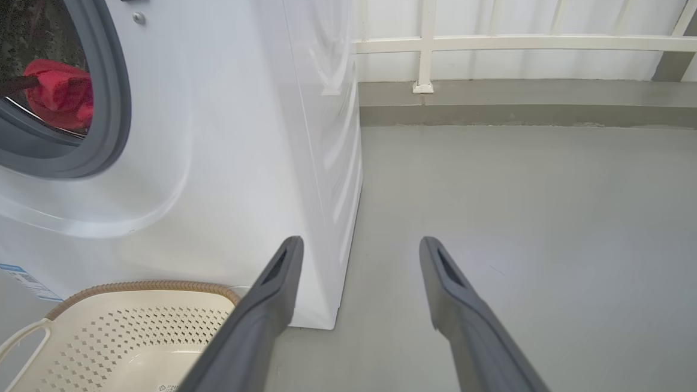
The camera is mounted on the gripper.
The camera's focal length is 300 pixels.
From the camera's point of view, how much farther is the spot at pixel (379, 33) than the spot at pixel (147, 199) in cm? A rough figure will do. The spot at pixel (379, 33) sits deeper in the scene than the spot at pixel (147, 199), by 76 centimeters.
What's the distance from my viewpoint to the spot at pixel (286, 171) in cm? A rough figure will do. Looking through the camera, the spot at pixel (286, 171) is about 27 centimeters away.
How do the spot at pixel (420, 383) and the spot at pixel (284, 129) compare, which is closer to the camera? Of the spot at pixel (420, 383) and the spot at pixel (284, 129), the camera is closer to the spot at pixel (284, 129).
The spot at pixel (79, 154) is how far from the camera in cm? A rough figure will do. Relative to the camera, the spot at pixel (79, 154) sits at a depth of 31 centimeters.
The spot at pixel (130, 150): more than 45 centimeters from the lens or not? no
